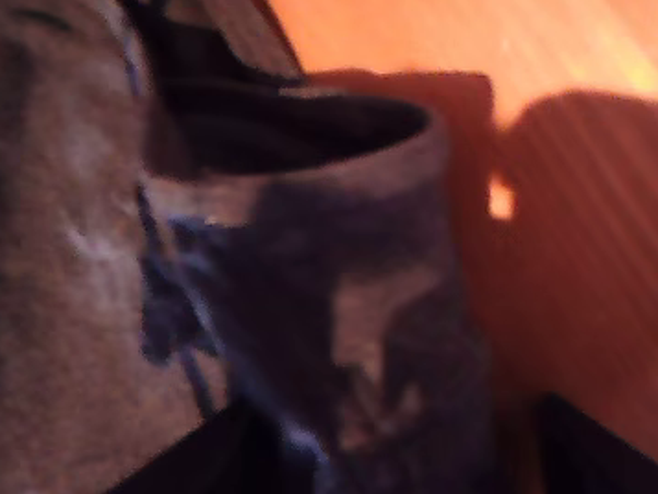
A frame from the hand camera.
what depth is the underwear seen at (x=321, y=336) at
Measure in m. 0.104 meters
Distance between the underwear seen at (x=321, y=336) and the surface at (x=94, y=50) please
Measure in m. 0.064 meters
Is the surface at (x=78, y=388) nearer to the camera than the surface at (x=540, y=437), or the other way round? the surface at (x=540, y=437)
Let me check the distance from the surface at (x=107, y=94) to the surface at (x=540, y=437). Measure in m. 0.087 meters
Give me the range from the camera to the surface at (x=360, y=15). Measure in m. 0.131 meters
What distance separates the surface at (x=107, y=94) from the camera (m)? 0.136 meters
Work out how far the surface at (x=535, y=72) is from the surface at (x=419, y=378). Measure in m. 0.048 meters
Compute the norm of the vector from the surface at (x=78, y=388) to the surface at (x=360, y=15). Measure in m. 0.080 meters
